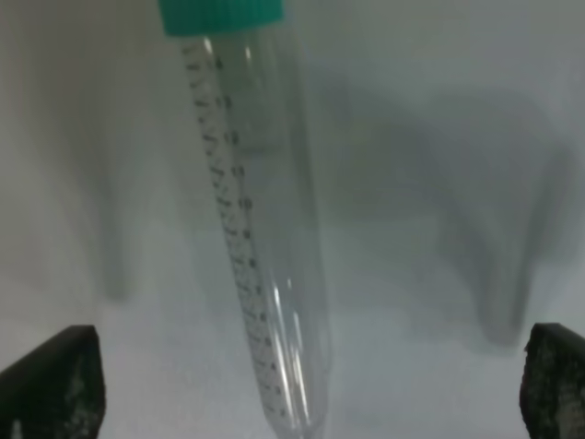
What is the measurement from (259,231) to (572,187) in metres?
0.068

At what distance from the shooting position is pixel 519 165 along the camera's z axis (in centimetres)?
11.9

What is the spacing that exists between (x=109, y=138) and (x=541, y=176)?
9.2 cm

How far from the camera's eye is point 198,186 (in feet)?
0.406

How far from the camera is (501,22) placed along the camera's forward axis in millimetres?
109

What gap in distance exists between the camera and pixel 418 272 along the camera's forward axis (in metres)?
0.130

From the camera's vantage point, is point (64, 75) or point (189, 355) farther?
point (189, 355)

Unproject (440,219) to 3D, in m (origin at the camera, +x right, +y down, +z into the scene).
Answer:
(0.033, 0.000, 0.125)

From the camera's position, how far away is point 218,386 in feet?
0.471

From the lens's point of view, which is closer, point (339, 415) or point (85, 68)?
point (85, 68)

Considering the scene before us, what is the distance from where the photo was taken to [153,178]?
0.405 feet

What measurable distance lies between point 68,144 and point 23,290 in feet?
0.129

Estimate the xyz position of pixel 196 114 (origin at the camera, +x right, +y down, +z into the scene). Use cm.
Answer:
(-2.0, -2.2, 11.8)

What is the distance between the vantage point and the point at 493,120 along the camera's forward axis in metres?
0.116

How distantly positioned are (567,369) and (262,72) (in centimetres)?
8.0

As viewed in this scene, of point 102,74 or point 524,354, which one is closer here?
point 102,74

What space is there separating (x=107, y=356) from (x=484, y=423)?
0.097m

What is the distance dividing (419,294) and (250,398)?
0.051 m

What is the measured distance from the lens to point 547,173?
0.393 ft

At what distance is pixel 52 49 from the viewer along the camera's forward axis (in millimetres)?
114

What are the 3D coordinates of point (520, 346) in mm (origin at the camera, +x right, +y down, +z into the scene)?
(55, 30, 136)
